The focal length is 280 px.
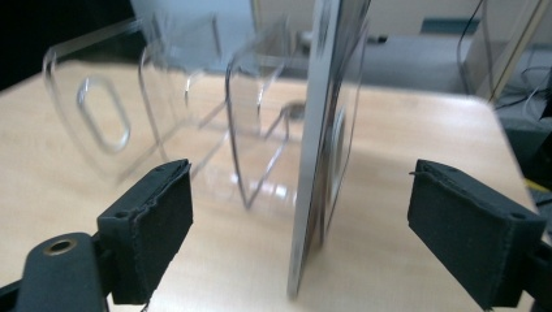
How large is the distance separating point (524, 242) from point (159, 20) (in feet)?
1.178

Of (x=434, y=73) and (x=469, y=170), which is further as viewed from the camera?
(x=434, y=73)

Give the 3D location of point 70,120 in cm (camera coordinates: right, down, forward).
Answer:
(-18.6, -3.2, 25.5)

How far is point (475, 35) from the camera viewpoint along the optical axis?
3.890 feet

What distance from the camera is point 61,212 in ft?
0.959

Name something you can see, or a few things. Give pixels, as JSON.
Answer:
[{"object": "clear rack", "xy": [195, 111]}]

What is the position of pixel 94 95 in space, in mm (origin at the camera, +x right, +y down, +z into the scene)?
(-186, -62, 289)

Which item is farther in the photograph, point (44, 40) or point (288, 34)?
point (44, 40)

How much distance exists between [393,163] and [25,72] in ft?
5.722

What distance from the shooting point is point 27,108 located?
471 mm

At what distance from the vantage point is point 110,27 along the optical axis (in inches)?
57.81

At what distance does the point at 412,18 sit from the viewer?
121.5cm

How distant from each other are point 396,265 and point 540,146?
1274 mm

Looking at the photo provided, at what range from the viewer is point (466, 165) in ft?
0.972

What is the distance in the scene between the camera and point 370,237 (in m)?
0.244

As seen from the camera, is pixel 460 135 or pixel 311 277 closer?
pixel 311 277

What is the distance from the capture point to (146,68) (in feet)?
0.768

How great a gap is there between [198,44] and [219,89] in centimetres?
17.6
